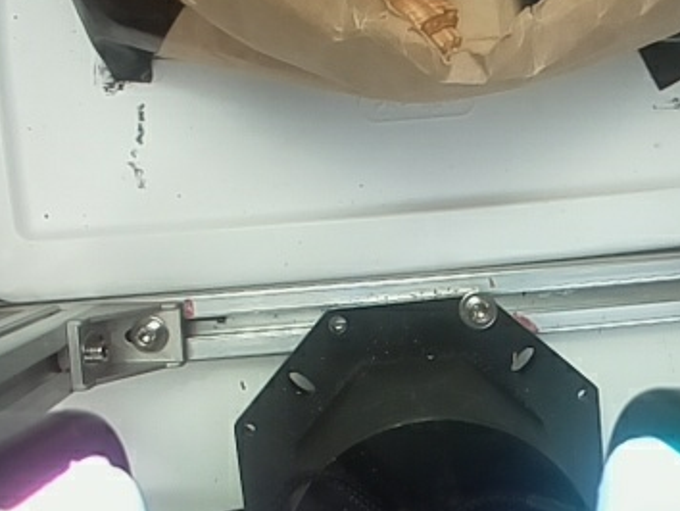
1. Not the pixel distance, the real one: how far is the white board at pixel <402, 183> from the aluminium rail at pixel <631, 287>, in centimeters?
Looks like 11.1 cm.
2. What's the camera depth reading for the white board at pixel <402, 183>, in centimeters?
It's 27.3 cm away.
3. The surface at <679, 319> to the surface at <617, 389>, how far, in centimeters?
roughly 4.2 cm
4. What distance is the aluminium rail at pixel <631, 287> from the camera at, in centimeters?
Somewhere near 27.6 cm.
